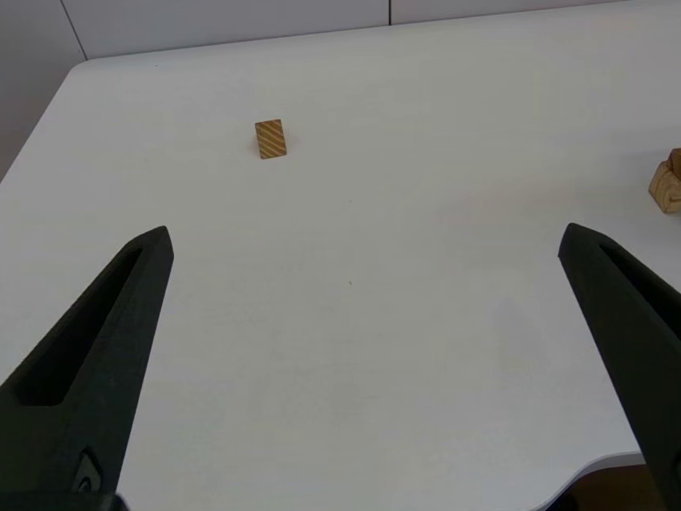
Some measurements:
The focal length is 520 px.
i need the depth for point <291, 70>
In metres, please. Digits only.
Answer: 0.605
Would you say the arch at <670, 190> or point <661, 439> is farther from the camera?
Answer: arch at <670, 190>
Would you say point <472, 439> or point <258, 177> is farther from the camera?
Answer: point <258, 177>
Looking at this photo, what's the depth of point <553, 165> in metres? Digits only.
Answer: 0.450
